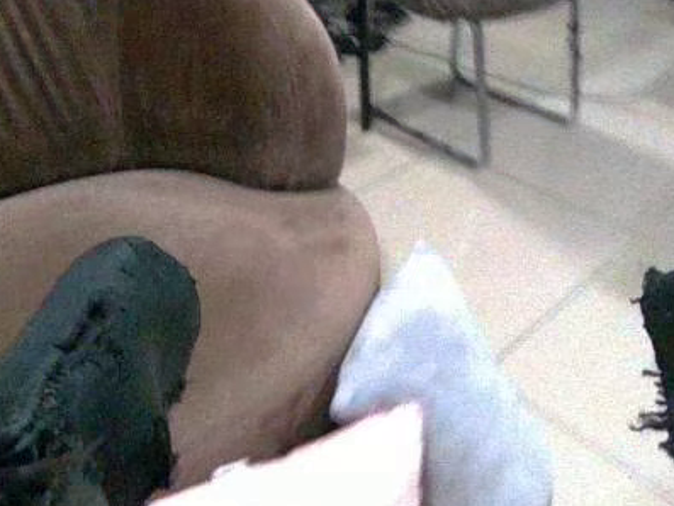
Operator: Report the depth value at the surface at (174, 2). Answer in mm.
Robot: Roughly 873mm.
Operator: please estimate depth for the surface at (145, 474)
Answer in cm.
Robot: Roughly 8cm.
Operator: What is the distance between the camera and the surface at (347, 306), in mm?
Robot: Roughly 761mm.
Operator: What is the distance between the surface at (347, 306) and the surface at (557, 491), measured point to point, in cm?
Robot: Roughly 44cm.
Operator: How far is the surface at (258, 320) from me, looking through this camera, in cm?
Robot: Roughly 70cm.
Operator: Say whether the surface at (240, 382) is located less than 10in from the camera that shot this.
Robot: No.
